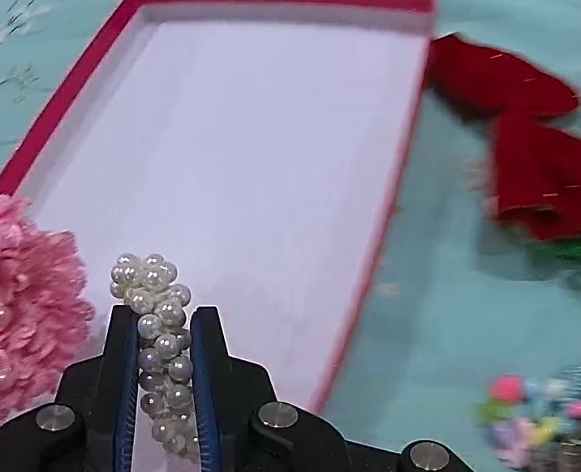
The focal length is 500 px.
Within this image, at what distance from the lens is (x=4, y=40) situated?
361mm

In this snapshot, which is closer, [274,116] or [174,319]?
[174,319]

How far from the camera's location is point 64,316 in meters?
0.179

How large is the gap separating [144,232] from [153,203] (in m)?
0.017

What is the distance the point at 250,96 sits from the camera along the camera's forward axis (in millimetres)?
274

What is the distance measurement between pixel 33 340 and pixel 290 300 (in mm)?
106

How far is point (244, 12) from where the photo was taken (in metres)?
0.299

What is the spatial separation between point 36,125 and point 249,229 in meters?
0.150

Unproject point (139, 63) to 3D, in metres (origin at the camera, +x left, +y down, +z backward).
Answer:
(0.097, -0.115, -0.310)

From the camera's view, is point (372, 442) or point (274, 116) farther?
point (274, 116)

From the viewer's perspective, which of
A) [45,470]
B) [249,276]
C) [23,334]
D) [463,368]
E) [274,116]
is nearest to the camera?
[45,470]

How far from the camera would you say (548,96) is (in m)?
0.231

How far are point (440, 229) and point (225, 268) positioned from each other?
98 millimetres

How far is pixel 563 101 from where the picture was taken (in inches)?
9.05

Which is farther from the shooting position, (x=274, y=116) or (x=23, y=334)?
(x=274, y=116)

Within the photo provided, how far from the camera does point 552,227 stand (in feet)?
0.591

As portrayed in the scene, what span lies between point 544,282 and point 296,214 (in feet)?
0.391

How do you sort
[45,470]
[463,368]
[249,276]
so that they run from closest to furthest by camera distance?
[45,470] < [463,368] < [249,276]

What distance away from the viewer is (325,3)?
0.900ft

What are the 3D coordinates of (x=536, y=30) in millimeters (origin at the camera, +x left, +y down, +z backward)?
(-152, -112, -254)

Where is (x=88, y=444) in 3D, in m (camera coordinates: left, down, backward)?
(0.031, 0.035, -0.073)

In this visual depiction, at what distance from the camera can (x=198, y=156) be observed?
0.262 metres

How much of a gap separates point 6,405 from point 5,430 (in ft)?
0.374
